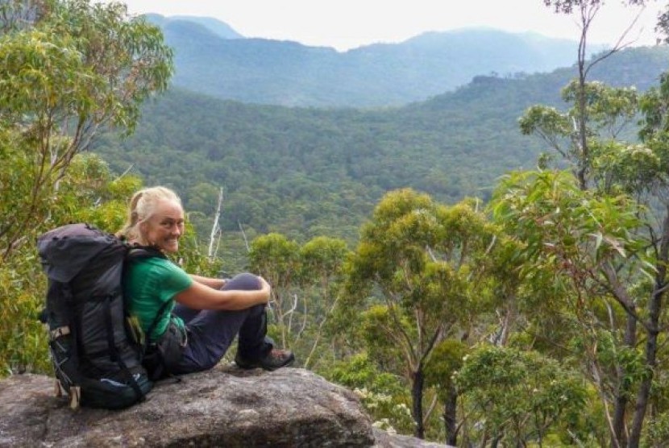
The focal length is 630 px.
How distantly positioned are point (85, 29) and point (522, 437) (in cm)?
979

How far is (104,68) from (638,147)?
8.12 meters

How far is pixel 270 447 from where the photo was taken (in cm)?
327

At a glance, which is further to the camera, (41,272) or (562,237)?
(41,272)

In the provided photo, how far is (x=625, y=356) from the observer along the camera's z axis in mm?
6602

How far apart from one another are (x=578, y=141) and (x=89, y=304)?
46.9 feet

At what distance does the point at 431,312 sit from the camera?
1253 centimetres

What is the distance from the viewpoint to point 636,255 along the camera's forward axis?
433 cm

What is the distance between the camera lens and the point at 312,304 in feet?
90.4

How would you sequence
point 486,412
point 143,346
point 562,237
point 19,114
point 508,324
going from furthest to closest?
point 508,324, point 486,412, point 19,114, point 562,237, point 143,346

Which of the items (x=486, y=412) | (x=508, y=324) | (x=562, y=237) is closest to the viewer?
(x=562, y=237)

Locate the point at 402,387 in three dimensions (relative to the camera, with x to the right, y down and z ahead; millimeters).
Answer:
(1560, 3739, 14422)

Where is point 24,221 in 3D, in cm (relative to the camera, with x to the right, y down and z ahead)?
(-328, -3, 666)

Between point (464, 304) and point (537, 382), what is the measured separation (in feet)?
10.9

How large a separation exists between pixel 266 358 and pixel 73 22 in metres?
8.33

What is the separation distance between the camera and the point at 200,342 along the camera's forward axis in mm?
3717

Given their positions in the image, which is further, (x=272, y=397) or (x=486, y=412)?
(x=486, y=412)

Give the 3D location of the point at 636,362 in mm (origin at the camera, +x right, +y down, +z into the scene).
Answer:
(3113, 1434, 6492)

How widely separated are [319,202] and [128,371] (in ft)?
225

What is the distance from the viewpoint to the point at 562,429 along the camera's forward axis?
1449cm

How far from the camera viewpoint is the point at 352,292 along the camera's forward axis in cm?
1362

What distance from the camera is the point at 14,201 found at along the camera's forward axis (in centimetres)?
666

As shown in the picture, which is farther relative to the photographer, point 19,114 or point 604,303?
point 604,303
